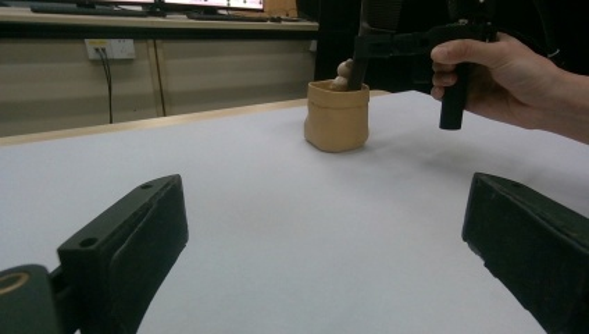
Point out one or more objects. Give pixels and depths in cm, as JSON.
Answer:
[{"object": "pouch", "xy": [338, 114], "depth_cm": 35.5}]

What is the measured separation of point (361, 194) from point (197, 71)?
138.4 centimetres

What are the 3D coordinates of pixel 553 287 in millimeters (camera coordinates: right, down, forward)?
(53, 24, 61)

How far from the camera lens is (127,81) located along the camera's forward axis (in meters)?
1.32

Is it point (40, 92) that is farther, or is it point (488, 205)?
point (40, 92)

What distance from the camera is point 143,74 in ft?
4.41

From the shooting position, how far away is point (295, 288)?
197 millimetres

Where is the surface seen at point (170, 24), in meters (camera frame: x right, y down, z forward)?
(-0.517, -0.592, 1.241)

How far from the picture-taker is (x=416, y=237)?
0.25m

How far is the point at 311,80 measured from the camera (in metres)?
1.85

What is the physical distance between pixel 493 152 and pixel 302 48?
147.4cm

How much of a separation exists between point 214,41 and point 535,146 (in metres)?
1.38

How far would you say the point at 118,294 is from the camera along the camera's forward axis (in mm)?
62

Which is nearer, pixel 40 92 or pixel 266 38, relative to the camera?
pixel 40 92

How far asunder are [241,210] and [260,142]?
146 millimetres

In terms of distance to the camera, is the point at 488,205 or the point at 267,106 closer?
the point at 488,205

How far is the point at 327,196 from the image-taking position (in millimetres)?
293

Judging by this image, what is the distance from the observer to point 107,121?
133.1 centimetres
